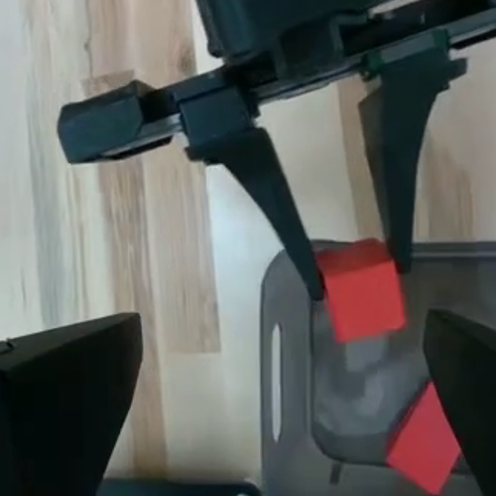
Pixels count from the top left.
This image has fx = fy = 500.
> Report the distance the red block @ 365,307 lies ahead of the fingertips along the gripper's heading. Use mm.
about 83 mm
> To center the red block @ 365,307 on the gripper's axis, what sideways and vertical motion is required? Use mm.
right by 41 mm, down by 35 mm
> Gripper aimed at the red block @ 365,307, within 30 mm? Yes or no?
no
